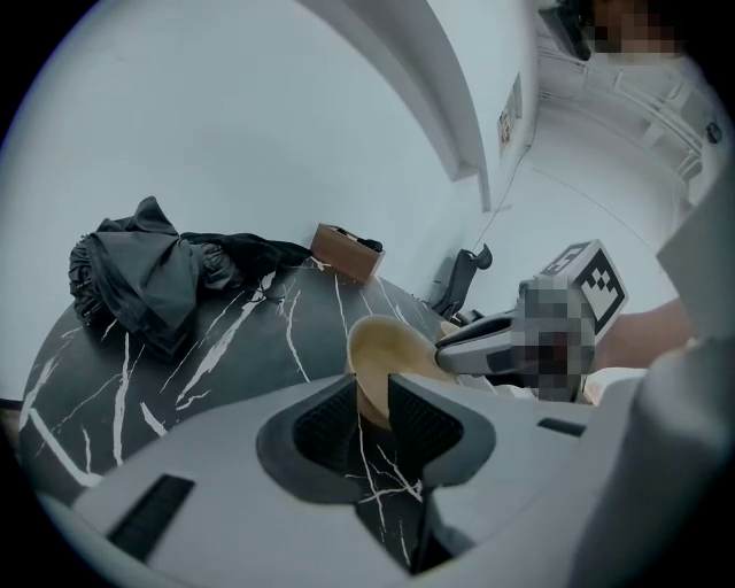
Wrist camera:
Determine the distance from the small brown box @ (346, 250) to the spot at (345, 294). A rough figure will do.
I'd say 15 cm.
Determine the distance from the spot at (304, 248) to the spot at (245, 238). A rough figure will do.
I'd say 24 cm.
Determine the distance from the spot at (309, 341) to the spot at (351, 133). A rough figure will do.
I'd say 55 cm.
